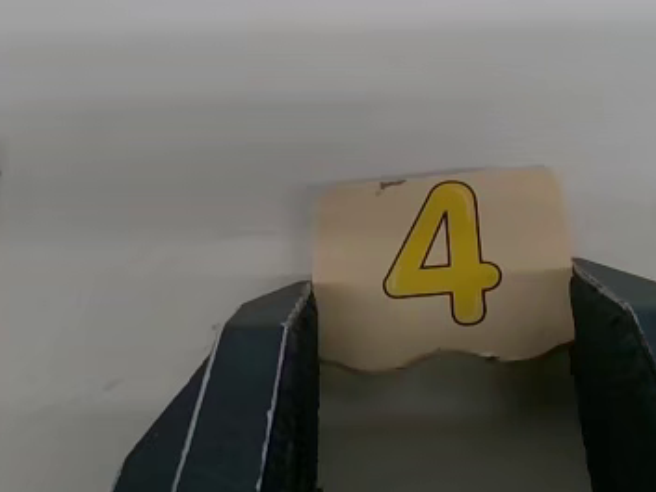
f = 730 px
<question>depth check: the surface at (15, 238) beyond the surface at (411, 468)? Return a boolean.</question>
<answer>true</answer>
<question>I want to know how far the surface at (231, 353) is from the camera.</question>
<answer>~7.5 centimeters</answer>
<question>I want to know how far the surface at (591, 401) is from the camera.</question>
<answer>~8.6 centimeters</answer>
<question>what depth is the surface at (398, 468) at</question>
<answer>~9.1 centimeters</answer>
<question>how far away is the surface at (398, 468) from the surface at (190, 188)</question>
<answer>~5.5 centimeters</answer>
<question>What's the range from the camera to the surface at (190, 188)?</question>
<answer>~11.6 centimeters</answer>
